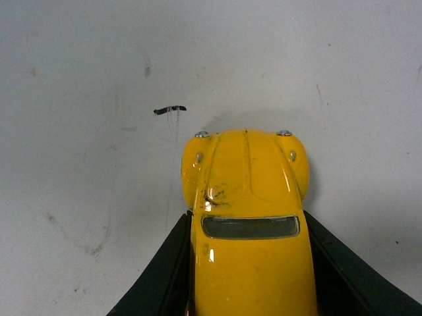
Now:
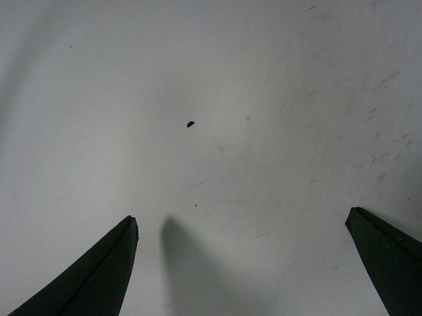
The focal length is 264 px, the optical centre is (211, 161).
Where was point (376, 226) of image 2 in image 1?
on the gripper
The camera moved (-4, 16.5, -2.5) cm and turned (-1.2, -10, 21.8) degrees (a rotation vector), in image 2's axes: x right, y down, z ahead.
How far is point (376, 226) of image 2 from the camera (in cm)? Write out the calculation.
Same point in image 1: it moves with the camera, so can't triangulate
Depth ≈ 8.4 cm
